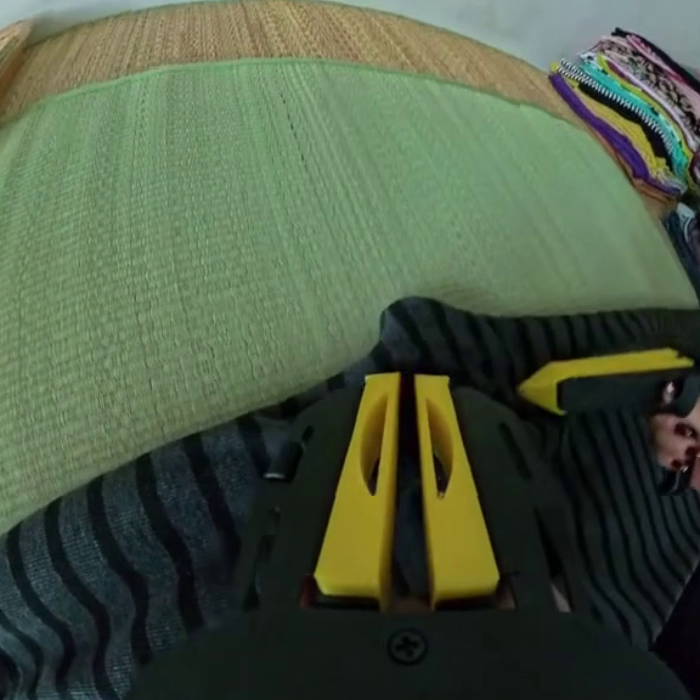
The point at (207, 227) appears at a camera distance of 0.22 meters.
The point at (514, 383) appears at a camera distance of 0.20 meters.
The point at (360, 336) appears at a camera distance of 0.22 meters.
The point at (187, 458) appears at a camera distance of 0.13 meters.
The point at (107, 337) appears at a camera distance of 0.18 meters.
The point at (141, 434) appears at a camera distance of 0.16 meters.
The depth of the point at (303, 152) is 0.26 meters.
